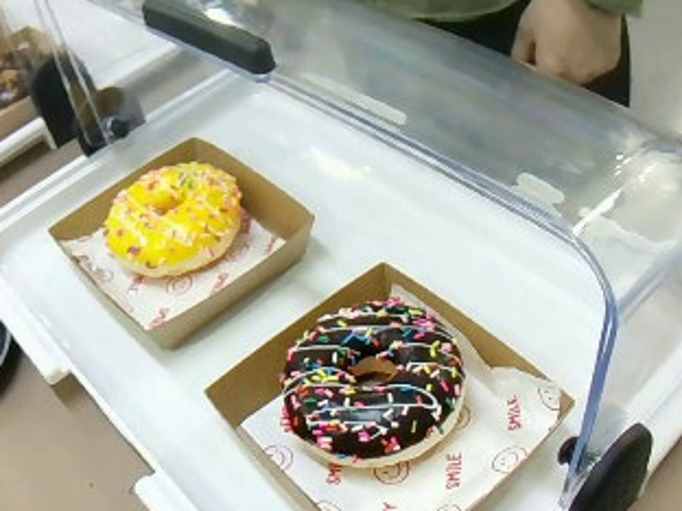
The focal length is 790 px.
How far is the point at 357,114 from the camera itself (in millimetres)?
293

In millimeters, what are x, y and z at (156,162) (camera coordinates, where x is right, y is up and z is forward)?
(-129, 66, 545)

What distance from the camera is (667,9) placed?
6.670ft

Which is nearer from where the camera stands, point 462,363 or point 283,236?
point 462,363

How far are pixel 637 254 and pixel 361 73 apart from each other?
12.8 centimetres

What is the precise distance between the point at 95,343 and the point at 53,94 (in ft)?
0.797

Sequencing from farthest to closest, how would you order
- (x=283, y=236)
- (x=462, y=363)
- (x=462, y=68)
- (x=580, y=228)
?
(x=283, y=236) → (x=462, y=363) → (x=462, y=68) → (x=580, y=228)

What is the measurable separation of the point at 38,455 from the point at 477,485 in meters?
0.250

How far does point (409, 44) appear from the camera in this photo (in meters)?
0.337

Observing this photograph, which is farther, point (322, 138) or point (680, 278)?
point (322, 138)

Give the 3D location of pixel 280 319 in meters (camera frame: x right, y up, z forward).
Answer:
(-0.035, -0.038, 0.467)

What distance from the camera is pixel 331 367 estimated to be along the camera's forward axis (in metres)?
0.394

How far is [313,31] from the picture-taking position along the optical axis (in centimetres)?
34.0

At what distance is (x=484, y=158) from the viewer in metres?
0.276

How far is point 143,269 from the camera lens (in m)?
0.496

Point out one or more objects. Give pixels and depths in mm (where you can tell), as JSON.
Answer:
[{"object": "clear lid", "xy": [481, 138]}, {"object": "sprinkled chocolate donut", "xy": [374, 381], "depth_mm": 385}, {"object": "yellow donut", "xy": [171, 219], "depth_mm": 496}]

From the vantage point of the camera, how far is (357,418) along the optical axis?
0.371m

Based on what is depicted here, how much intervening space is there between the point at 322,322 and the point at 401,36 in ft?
0.507
